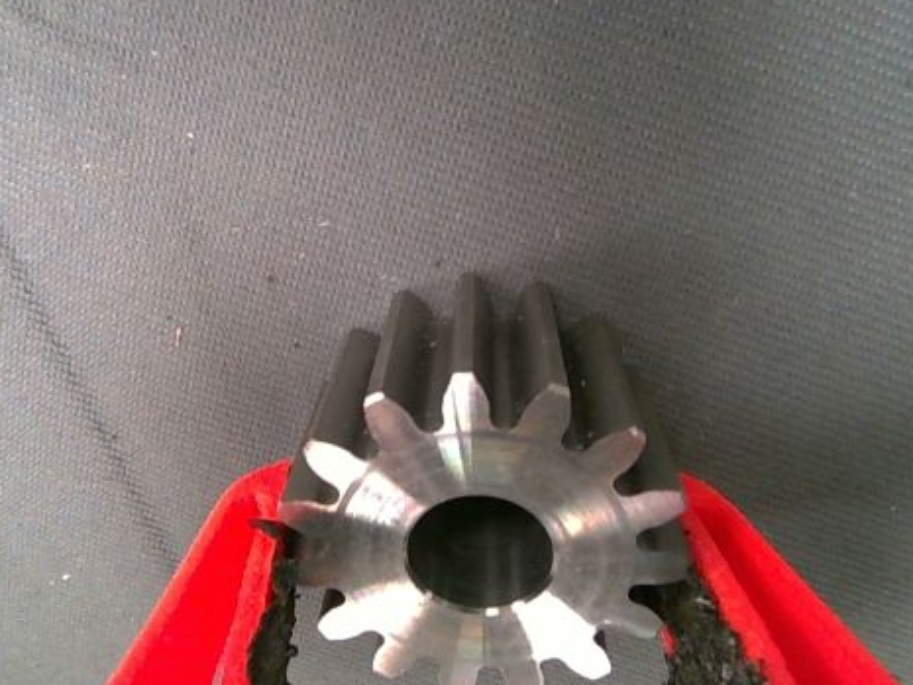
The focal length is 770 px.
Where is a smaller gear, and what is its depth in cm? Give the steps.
Position in the image: (474, 538)
Edges: (299, 542), (644, 445)
Apparent size = sqrt((644 - 299)^2 + (542 - 445)^2) = 358 px
Physical size: about 3.6 cm
Distance = focal length * physical size / apparent size = 770 * 3.6 / 358 = 7.7 cm
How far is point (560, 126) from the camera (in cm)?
8.7
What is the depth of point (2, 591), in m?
0.13
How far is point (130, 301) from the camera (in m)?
0.10
